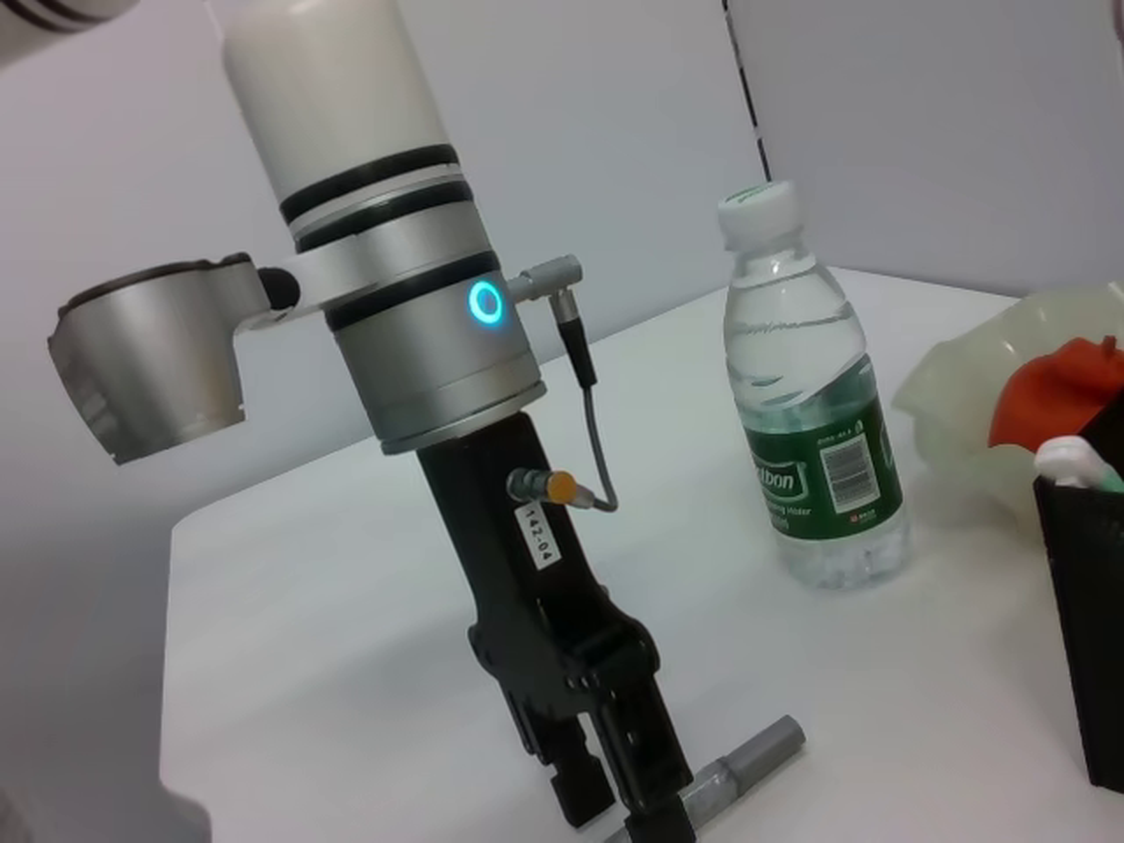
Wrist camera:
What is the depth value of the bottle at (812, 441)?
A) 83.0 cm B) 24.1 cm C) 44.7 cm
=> C)
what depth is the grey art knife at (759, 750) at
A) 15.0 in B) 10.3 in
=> A)
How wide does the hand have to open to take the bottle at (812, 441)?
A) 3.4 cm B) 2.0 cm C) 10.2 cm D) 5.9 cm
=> D)
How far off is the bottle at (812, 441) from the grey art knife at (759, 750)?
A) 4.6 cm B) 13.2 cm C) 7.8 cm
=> B)
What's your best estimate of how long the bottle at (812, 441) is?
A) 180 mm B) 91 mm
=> A)
